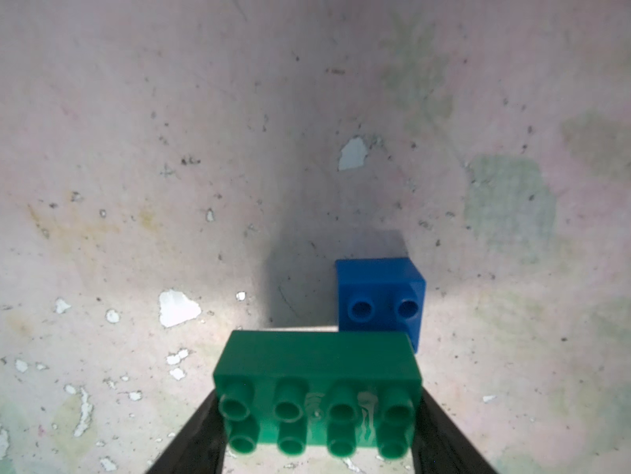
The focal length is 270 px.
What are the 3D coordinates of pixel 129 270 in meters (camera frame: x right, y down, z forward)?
(-0.082, 0.014, 0.115)

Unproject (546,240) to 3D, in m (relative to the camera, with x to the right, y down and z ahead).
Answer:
(0.094, 0.001, 0.110)

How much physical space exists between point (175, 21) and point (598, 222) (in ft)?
0.555

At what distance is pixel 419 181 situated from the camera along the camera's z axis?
0.102 m

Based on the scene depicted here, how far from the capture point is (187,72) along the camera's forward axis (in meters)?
0.091

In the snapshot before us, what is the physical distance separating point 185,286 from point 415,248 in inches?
3.99

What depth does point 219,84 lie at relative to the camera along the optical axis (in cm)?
9.2

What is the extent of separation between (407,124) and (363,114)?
0.63 inches

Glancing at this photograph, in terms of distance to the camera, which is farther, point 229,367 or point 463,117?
point 463,117

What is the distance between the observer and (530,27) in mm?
87

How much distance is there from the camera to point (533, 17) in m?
0.086

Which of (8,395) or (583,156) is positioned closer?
(583,156)

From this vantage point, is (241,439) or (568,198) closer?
(241,439)

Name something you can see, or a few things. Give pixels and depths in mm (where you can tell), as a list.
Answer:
- green oblong brick (318, 381)
- blue brick (379, 300): 96 mm

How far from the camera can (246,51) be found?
0.089 meters

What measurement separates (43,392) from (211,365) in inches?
3.80

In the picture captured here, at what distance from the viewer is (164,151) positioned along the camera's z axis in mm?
99

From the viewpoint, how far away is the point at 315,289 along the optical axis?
0.118 m
